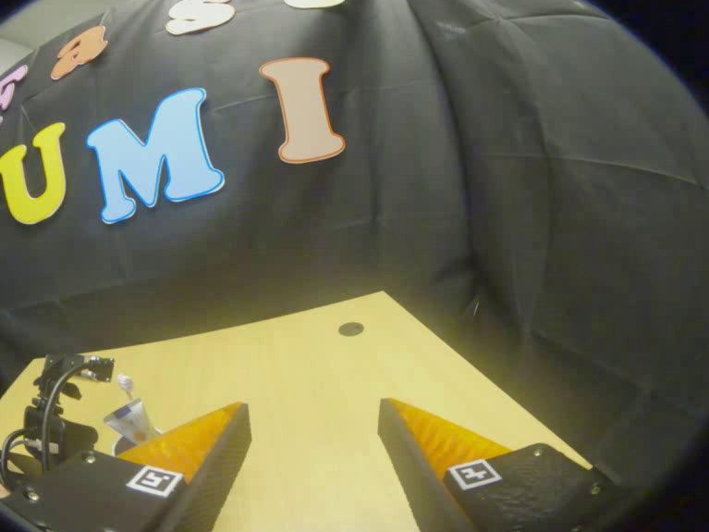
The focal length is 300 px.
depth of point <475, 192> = 64.1 centimeters.
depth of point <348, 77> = 58.3 centimeters.
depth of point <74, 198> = 51.4 centimeters.
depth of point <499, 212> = 58.7 centimeters.
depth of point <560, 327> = 50.2 centimeters.
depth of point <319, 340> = 60.7 centimeters.
